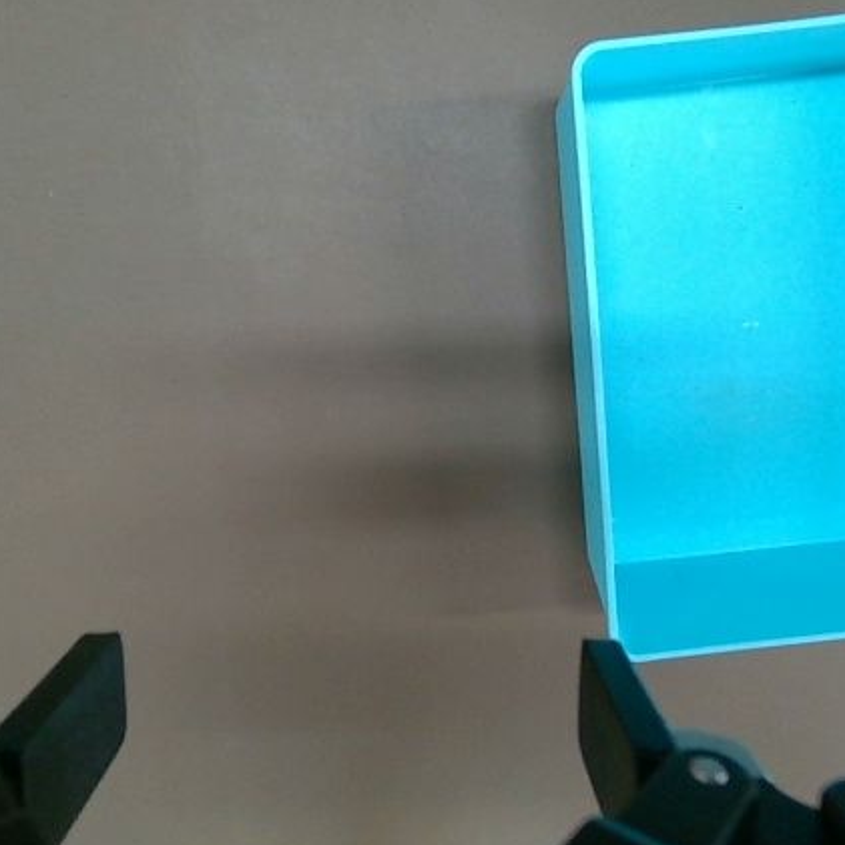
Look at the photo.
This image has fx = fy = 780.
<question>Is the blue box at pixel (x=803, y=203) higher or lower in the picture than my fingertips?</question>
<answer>Higher</answer>
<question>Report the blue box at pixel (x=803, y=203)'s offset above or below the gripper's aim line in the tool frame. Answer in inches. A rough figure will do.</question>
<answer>Up 5 inches</answer>
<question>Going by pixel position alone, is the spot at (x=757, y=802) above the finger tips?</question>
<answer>No</answer>
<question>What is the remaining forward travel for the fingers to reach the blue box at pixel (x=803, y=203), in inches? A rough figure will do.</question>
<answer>13 inches</answer>
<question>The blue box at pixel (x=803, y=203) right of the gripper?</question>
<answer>Yes</answer>
